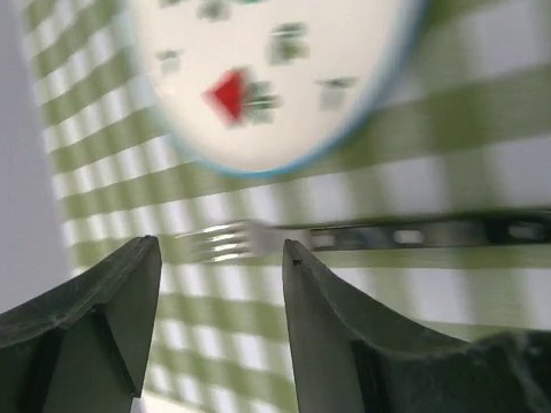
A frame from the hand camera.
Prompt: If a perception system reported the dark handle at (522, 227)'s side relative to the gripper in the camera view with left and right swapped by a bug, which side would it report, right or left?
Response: left

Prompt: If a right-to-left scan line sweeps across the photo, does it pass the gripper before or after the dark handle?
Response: after

